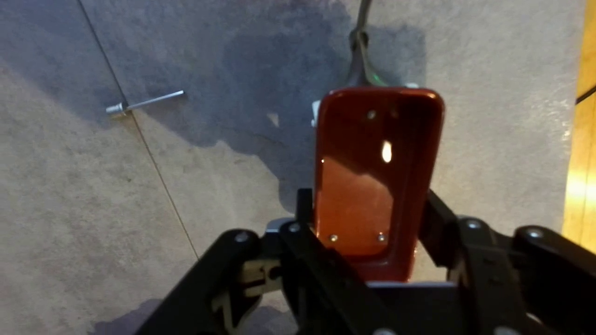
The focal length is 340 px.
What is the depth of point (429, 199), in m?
0.15
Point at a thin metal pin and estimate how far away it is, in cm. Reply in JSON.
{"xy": [155, 99], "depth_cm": 16.8}
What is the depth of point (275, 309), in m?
0.23
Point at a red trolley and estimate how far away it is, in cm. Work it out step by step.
Location: (376, 186)
Endpoints: (314, 178), (429, 187)
Size in pixels = √((429 − 314)² + (187 − 178)²) = 115 px
Physical size ≈ 5.1 cm
Depth = focal length × physical size / size in pixels = 340 × 5.1 / 115 = 15.1 cm
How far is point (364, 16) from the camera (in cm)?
15.6
